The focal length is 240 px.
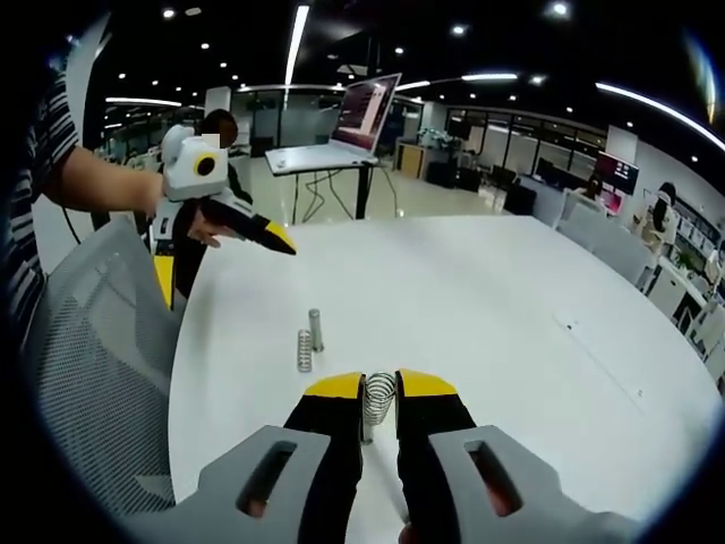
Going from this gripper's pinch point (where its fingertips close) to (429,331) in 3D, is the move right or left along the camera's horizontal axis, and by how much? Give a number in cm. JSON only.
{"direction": "right", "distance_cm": 7.4}

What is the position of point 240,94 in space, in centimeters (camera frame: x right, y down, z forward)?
(-319.1, -425.0, 406.4)

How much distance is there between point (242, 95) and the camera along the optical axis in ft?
13.459

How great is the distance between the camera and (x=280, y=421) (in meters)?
0.180

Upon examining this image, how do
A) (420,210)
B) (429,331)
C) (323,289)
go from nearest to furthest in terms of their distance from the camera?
(429,331) → (323,289) → (420,210)

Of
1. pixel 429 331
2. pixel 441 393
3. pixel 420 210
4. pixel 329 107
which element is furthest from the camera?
pixel 329 107

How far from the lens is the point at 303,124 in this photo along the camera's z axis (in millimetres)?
4786

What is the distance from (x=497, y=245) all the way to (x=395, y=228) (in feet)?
0.915

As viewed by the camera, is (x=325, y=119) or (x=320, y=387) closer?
(x=320, y=387)

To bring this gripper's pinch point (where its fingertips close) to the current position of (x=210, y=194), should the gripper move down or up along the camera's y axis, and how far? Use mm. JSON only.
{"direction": "up", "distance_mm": 148}

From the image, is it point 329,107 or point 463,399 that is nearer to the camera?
point 463,399

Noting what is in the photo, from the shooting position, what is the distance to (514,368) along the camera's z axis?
0.248 meters

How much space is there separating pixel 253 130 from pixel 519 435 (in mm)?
6369

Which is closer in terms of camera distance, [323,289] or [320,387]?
[320,387]

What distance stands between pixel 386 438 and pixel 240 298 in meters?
0.273

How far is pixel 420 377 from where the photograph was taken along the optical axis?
98mm

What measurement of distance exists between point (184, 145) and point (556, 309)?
0.619 m

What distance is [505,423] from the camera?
18.5cm

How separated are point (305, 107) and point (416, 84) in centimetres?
274.7

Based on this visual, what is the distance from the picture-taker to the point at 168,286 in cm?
14.4

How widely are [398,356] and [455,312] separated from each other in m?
0.126

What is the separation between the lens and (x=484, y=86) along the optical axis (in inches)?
151.95

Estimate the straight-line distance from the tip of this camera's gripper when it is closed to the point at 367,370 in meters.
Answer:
0.129

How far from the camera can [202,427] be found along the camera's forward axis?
149 millimetres

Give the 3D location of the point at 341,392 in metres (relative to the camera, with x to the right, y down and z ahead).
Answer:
(-0.012, 0.049, 0.086)

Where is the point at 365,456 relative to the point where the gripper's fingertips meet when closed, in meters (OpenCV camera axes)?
(-0.009, 0.101, 0.035)

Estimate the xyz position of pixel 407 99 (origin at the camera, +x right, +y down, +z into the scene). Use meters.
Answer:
(0.874, -4.092, 4.720)
